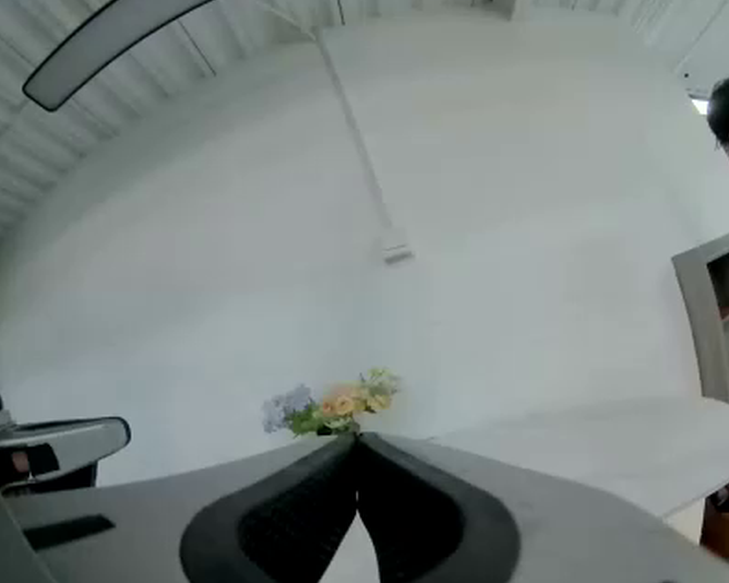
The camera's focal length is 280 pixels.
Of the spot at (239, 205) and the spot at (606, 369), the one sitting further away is the spot at (239, 205).
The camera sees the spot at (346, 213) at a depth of 93.7 cm.
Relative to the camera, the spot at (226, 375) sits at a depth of 87.7 cm.
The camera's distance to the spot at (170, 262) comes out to 99.6 cm.
